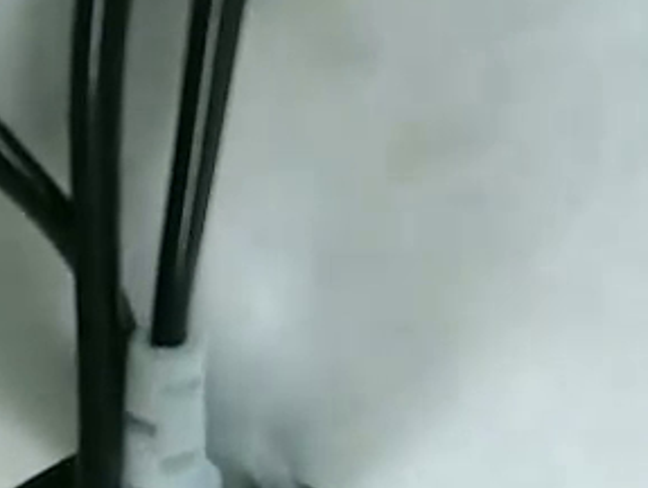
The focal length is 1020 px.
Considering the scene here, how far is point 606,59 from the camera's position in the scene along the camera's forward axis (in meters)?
0.094

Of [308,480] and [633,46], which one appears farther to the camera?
[308,480]

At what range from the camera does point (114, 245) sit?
96mm

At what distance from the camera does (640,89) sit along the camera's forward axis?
3.73 inches

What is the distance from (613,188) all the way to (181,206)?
0.040 meters

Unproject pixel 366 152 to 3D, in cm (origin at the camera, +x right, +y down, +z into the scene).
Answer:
(0.4, -0.8, 9.8)

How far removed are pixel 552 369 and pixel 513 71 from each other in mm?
33

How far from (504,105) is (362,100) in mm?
13

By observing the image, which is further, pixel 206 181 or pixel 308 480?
pixel 308 480

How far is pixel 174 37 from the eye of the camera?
0.093 m

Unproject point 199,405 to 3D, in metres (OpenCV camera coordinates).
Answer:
(-0.013, 0.017, 0.104)

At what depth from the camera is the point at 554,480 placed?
4.57 inches

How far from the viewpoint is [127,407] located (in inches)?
4.07

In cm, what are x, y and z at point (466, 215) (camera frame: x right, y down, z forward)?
(1.3, -0.3, 10.1)

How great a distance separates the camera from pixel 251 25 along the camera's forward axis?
0.092 meters

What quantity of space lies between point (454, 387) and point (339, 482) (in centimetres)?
1.8

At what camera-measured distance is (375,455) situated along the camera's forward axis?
11.5 centimetres

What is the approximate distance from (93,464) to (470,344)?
0.042m

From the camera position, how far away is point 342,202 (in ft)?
0.329

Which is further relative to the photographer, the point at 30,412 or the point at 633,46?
the point at 30,412

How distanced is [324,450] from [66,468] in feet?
0.099
